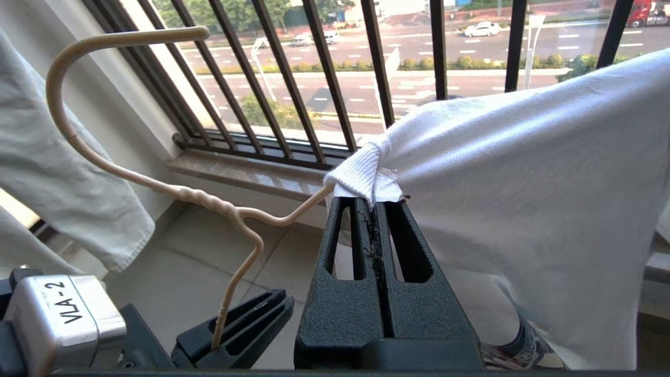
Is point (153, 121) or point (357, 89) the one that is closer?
point (357, 89)

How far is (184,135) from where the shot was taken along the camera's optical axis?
4.186ft

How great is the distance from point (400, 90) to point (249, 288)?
82.0cm

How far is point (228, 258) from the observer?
50.77 inches

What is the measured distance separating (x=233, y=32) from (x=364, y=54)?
35.0cm

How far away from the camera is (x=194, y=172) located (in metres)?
1.270

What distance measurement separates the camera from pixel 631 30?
533 mm

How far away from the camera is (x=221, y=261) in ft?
4.249

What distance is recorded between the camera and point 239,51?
34.90 inches

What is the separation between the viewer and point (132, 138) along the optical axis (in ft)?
4.127

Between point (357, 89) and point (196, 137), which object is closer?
point (357, 89)

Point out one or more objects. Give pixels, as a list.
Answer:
- ribbed collar (361, 173)
- hanger (156, 183)
- pale grey-green garment (52, 178)

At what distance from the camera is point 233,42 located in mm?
870

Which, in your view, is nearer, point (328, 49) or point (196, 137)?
point (328, 49)

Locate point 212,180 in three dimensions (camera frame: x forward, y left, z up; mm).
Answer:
(1245, 457, 34)

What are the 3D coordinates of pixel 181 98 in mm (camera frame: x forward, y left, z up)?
(1142, 526, 312)

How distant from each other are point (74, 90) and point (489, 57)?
122.1cm
